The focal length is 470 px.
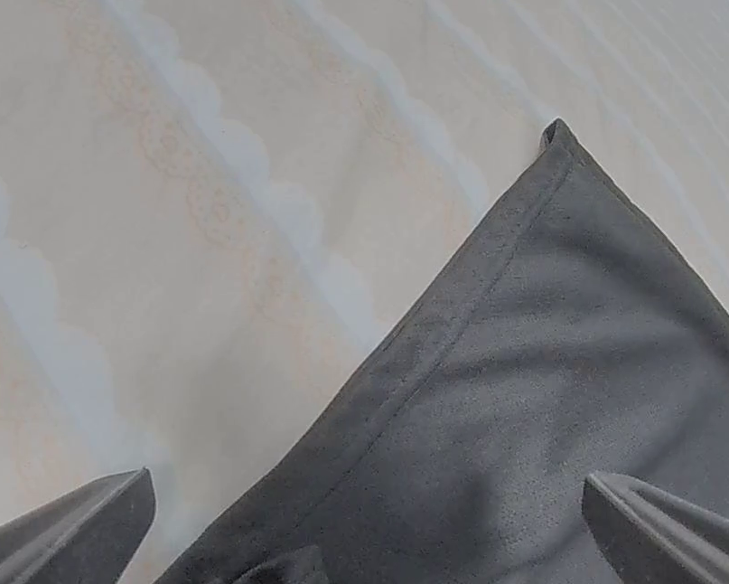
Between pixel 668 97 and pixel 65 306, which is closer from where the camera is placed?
pixel 65 306

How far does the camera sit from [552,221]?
0.630ft

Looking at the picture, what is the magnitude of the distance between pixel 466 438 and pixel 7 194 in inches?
6.20

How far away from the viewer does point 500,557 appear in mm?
134

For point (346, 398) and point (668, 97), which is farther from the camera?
point (668, 97)

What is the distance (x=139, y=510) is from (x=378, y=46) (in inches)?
7.75

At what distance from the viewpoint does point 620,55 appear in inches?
12.08

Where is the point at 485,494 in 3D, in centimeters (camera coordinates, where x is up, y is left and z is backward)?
(-6.4, -3.8, -14.0)

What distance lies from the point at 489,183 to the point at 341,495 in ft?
0.44

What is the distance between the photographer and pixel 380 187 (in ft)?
0.55

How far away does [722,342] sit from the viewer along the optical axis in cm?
22.2

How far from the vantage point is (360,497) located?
126 mm

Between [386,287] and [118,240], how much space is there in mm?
84

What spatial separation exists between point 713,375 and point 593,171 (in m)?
0.13

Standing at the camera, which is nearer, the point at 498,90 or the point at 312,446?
the point at 312,446

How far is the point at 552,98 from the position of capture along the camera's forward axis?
0.778 feet

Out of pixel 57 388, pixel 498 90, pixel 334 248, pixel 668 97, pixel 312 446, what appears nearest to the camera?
pixel 57 388

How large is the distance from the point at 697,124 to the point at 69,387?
45.0 centimetres

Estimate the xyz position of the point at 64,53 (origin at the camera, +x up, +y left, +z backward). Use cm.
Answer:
(8.1, 10.5, -13.4)

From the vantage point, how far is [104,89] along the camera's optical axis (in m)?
0.14

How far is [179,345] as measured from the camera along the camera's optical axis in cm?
12.3

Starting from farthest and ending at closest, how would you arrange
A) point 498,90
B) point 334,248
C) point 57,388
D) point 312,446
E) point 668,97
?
point 668,97
point 498,90
point 334,248
point 312,446
point 57,388

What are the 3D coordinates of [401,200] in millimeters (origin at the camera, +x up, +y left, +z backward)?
(33, -13, -169)
